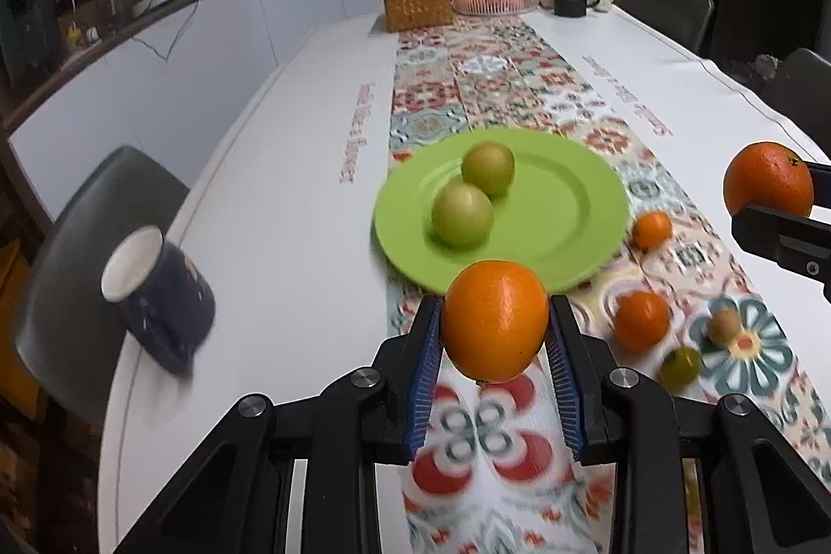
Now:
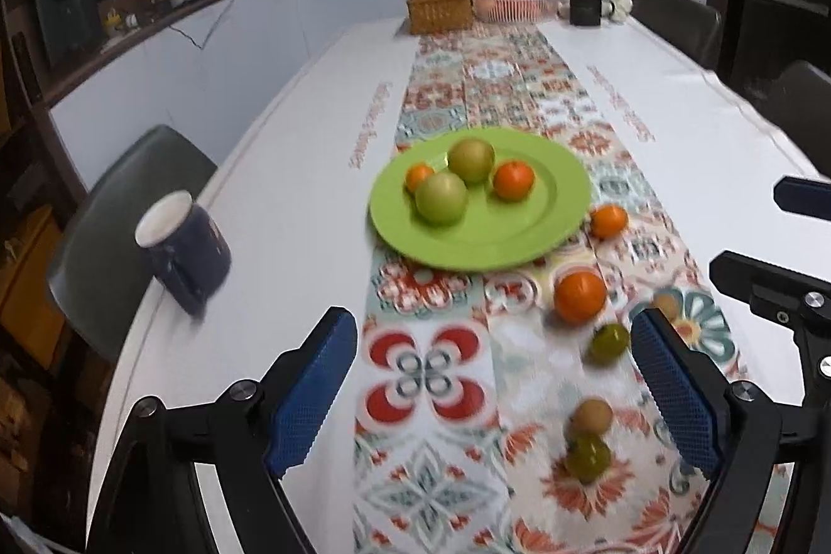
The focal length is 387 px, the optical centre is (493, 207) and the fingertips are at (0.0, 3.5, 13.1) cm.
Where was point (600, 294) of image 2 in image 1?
[664, 315]
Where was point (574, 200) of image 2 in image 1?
[612, 209]
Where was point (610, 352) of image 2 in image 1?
[680, 380]
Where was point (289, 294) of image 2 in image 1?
[290, 343]
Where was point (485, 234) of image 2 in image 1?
[517, 255]
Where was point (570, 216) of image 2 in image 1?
[612, 228]
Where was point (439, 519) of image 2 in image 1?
out of view
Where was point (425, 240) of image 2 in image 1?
[448, 267]
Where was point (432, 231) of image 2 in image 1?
[454, 255]
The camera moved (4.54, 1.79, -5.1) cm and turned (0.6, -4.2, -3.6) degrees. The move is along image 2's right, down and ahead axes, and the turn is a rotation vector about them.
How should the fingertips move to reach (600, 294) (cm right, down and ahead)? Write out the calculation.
Match in image 1: (664, 315)
Lens distortion: too large to triangulate
Depth: about 26.5 cm
Right of the camera: about 7.6 cm
Down from the camera: about 6.2 cm
From the fingertips = (right, down, depth) - fingertips = (7.6, 6.2, 26.5) - (0.0, 3.5, 13.1) = (7.6, 2.7, 13.4) cm
Between the fingers? no
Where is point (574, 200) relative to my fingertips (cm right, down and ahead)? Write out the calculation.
Match in image 1: (612, 209)
Lens distortion: small
Without the rotation = (612, 209) rotated by (-0.6, 4.2, 3.6) degrees = (643, 222)
Parallax in x = 643 - 574 = 69 px
Pixels from centre = 643 - 493 = 150 px
Depth = (focal length * move right - pixels from centre * move ahead) / parallax = (387 * 4.54 - 150 * (-5.1)) / 69 = (1756.98 - (-765)) / 69 = 2521.98 / 69 = 36.6 cm
Right of the camera = (x - centre x) * depth / focal length = (574 - 493) * 36.6 / 387 = 7.7 cm
Down from the camera = (y - centre y) * depth / focal length = (200 - 207) * 36.6 / 387 = -0.7 cm
From the fingertips = (right, down, depth) - fingertips = (7.7, -0.7, 36.6) - (0.0, 3.5, 13.1) = (7.7, -4.2, 23.5) cm
Between the fingers? no
